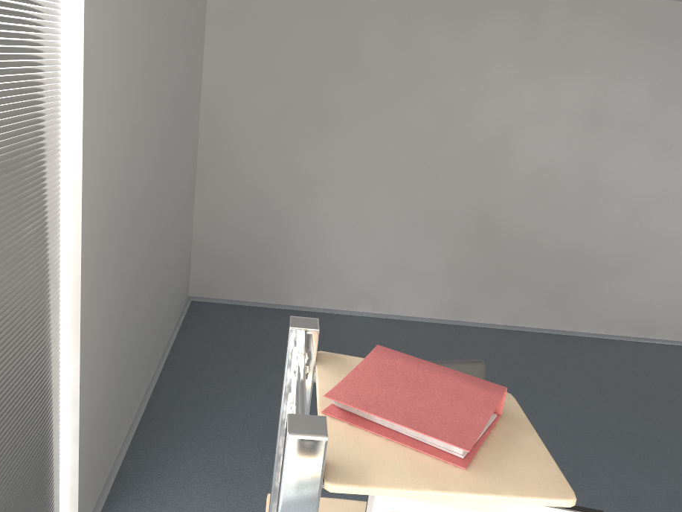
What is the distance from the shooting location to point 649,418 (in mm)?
4754

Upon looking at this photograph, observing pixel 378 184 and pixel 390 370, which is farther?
pixel 378 184

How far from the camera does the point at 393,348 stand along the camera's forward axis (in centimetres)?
538

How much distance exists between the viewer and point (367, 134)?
5.54 m

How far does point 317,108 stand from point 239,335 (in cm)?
196

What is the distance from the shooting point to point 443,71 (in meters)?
5.43

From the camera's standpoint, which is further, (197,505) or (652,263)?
(652,263)

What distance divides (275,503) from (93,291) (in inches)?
55.9

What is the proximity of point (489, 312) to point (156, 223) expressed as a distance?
3.33 meters

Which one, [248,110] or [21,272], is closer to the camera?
[21,272]

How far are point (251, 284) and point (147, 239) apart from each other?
2.15m

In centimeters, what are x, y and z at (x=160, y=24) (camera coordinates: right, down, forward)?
(-96, -123, 353)

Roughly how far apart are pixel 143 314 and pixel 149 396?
65 cm

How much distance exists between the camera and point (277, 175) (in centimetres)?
559

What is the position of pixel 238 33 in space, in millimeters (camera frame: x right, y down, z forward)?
(-814, -1766, 5241)

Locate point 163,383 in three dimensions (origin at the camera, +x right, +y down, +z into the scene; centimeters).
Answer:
(-118, 85, 438)

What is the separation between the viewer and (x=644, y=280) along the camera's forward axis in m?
6.09

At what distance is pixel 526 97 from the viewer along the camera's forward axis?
5531 millimetres

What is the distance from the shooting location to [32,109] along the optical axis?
2082mm

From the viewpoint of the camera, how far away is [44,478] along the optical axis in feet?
8.44

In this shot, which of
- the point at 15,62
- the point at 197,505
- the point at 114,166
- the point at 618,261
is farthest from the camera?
the point at 618,261

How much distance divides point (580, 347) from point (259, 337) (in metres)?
2.88

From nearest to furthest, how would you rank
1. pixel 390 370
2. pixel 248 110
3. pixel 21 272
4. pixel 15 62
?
pixel 390 370 → pixel 15 62 → pixel 21 272 → pixel 248 110
